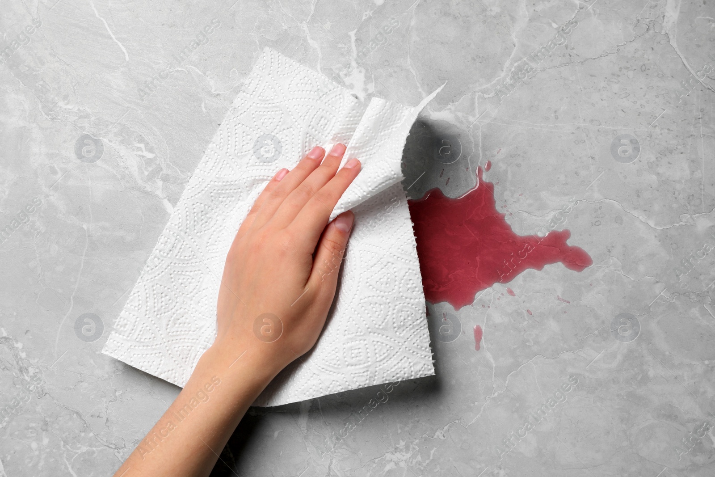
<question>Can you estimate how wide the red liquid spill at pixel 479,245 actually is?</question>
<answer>0.111 metres.</answer>
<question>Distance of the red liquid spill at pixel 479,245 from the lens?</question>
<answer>0.486 metres.</answer>
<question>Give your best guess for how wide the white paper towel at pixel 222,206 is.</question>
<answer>0.202 metres.</answer>
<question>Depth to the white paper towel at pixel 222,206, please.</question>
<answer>0.468 metres.</answer>
